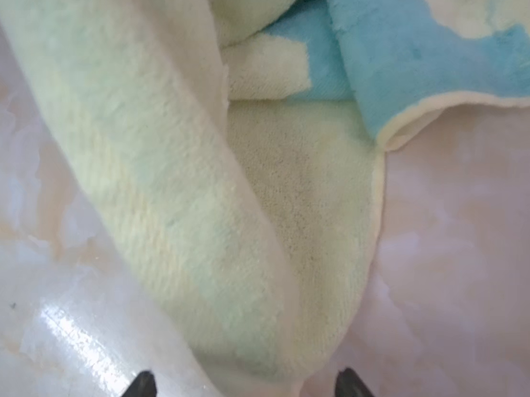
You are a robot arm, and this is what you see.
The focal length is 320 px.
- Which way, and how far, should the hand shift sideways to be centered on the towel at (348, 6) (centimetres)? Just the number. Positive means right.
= 5.4
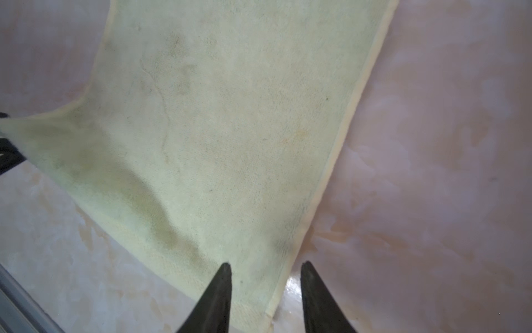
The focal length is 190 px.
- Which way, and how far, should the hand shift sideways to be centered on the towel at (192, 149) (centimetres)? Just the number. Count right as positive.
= -6.0
